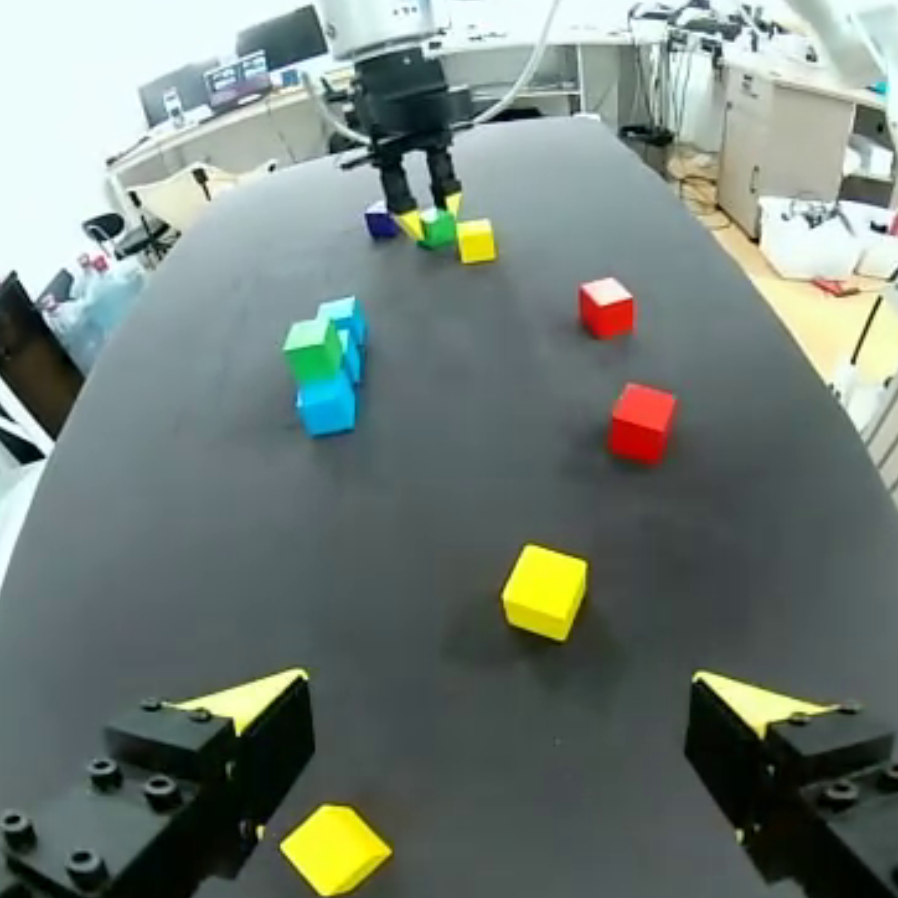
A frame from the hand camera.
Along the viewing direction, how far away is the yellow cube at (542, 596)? 227 millimetres
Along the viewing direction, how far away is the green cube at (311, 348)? 305 millimetres
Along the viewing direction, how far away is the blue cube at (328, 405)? 321 millimetres
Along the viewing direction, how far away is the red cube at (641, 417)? 280 millimetres
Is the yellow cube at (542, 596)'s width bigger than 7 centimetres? no
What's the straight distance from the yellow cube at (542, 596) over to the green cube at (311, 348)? 208 millimetres
